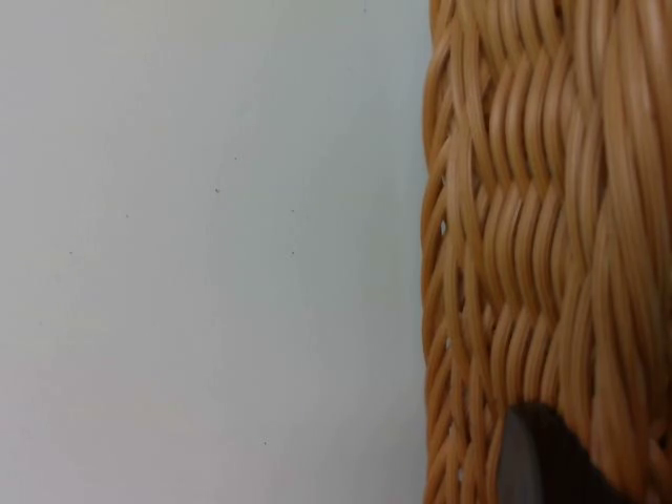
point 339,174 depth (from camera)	9.9 in.
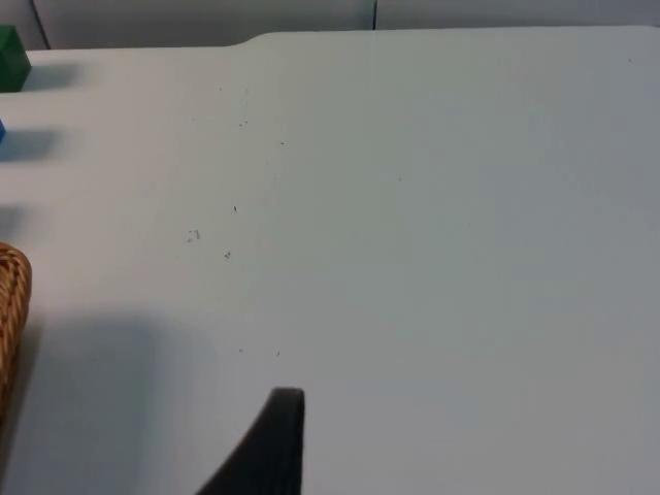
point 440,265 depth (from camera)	20.0 in.
